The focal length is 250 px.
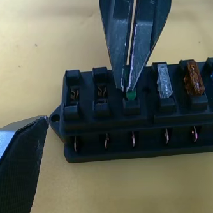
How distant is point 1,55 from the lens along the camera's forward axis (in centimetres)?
20.0

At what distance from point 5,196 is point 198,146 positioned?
0.342ft

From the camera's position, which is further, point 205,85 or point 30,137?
point 205,85

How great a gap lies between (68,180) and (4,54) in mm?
118

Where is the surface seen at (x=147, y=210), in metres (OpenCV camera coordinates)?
(0.021, 0.052, 0.126)

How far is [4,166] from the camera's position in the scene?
6.7cm

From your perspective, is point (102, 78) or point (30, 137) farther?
point (102, 78)

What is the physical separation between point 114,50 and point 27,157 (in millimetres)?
64

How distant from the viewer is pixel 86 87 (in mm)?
141

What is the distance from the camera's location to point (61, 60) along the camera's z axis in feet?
0.626

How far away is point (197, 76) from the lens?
0.130 meters

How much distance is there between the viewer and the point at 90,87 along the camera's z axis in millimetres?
141

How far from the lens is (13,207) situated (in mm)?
72

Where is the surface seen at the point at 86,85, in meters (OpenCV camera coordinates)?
(-0.011, -0.012, 0.142)

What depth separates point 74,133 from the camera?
13.1cm

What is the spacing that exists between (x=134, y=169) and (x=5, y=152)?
3.44 inches

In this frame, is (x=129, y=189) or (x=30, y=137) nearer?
(x=30, y=137)
